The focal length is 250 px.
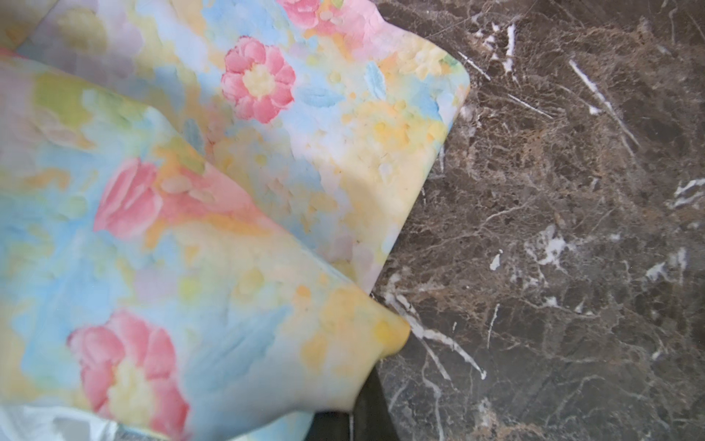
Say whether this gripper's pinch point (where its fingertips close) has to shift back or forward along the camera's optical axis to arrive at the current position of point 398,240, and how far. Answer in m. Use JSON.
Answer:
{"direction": "forward", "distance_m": 0.063}

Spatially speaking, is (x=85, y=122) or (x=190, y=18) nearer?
(x=85, y=122)

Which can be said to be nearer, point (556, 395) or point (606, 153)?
point (556, 395)

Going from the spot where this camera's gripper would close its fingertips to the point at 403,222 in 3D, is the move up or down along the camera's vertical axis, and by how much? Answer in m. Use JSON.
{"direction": "up", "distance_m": 0.048}

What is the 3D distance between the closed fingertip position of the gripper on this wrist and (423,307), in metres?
0.076

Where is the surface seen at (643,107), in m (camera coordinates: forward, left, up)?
(0.204, -0.241, 0.086)

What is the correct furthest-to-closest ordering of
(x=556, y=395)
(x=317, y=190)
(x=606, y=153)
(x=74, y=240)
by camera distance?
1. (x=606, y=153)
2. (x=556, y=395)
3. (x=317, y=190)
4. (x=74, y=240)

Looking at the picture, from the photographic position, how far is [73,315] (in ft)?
0.228

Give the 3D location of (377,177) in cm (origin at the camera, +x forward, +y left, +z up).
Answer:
(14.2, -1.4, 2.2)

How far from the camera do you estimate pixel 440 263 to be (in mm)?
160

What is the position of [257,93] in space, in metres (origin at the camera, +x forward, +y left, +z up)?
(0.138, 0.053, 0.066)

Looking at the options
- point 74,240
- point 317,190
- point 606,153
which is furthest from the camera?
point 606,153

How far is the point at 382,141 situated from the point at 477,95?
90 millimetres

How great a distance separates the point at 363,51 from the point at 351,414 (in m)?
0.172

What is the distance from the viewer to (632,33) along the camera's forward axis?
211 mm

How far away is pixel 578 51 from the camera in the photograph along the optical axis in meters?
0.199

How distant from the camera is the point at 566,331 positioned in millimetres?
169

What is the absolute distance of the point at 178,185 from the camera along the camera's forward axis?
0.268ft

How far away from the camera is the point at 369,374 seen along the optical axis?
0.076 meters

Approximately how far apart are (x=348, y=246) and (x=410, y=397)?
0.309 ft

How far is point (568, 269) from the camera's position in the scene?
0.574 ft

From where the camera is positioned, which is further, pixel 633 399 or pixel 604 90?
pixel 604 90

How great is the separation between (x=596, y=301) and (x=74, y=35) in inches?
13.66

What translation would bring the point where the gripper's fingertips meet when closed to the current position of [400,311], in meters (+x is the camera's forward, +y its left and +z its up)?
(0.058, -0.030, -0.003)

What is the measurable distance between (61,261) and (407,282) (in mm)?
148

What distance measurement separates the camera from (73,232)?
0.248 feet

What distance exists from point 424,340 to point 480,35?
0.209 metres
